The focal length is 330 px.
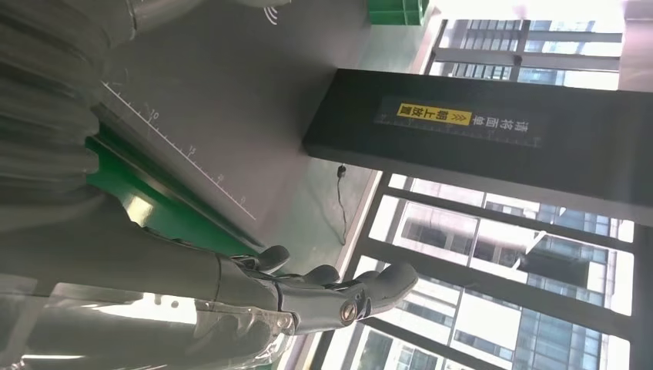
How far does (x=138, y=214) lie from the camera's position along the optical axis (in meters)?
0.28

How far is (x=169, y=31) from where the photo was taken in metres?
0.23

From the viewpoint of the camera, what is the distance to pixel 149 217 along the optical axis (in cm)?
28.7

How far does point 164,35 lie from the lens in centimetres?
22.8

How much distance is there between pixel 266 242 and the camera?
0.39 meters
